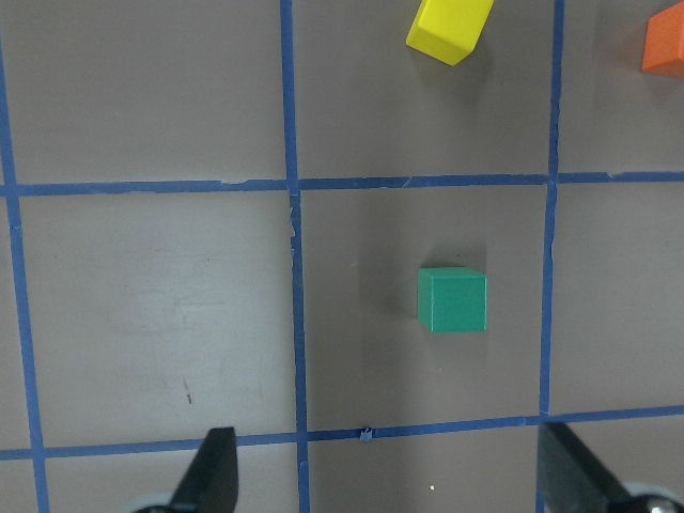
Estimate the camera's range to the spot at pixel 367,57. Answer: 43.6 cm
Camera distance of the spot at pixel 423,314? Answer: 44.7 cm
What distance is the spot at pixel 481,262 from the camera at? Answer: 47.0 cm
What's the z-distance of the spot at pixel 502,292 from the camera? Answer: 47.5 cm
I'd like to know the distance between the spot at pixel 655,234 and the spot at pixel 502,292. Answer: 16.2 cm
